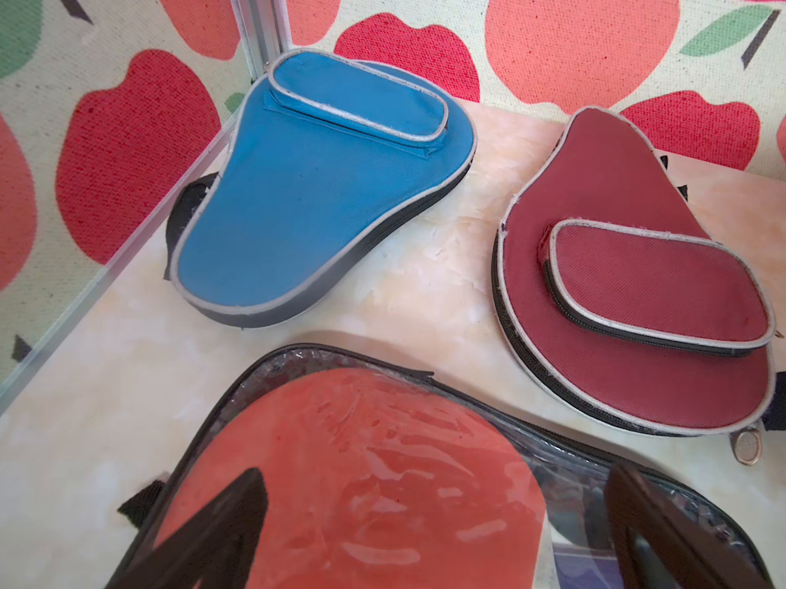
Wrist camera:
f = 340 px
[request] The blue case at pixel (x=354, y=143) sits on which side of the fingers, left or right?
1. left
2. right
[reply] 1
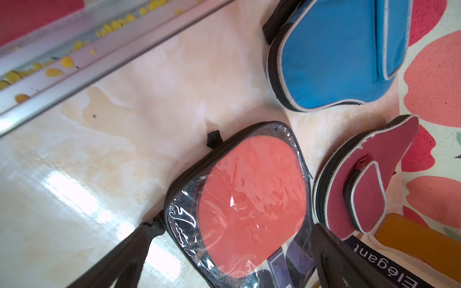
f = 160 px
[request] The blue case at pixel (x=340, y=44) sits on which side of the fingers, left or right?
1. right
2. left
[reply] 1
